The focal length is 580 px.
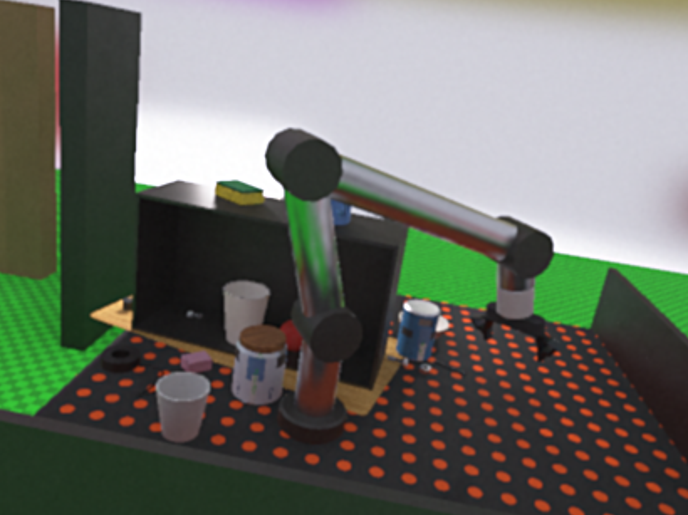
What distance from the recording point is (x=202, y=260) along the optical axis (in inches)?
49.35

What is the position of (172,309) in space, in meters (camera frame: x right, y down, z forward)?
(-0.373, 0.113, 1.246)

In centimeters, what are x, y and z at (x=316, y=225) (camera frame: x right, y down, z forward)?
(-3.9, -4.3, 78.9)

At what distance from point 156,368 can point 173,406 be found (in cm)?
22.5

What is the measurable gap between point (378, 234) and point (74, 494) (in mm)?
610

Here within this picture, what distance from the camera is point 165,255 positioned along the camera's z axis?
1.214m

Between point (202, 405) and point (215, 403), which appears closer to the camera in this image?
point (202, 405)

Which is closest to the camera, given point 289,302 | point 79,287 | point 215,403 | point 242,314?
point 215,403

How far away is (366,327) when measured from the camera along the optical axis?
1.213 m

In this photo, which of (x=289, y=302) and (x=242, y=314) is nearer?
(x=242, y=314)

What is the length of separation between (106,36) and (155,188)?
5.373ft

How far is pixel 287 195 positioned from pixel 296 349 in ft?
1.457

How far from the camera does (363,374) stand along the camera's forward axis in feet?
3.635

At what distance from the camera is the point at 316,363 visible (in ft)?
2.877

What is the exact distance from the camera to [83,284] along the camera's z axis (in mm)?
2589

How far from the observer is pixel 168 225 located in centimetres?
120.0

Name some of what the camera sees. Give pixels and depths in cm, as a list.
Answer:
- cup [182,411]: 83.1 cm
- can [416,331]: 117.8 cm
- sponge [239,192]: 107.9 cm

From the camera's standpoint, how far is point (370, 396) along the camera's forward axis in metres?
1.053
